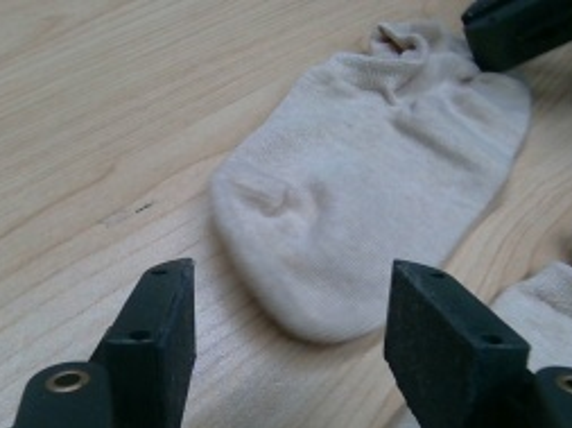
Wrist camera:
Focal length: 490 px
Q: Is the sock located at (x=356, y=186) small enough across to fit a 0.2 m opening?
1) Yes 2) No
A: 1
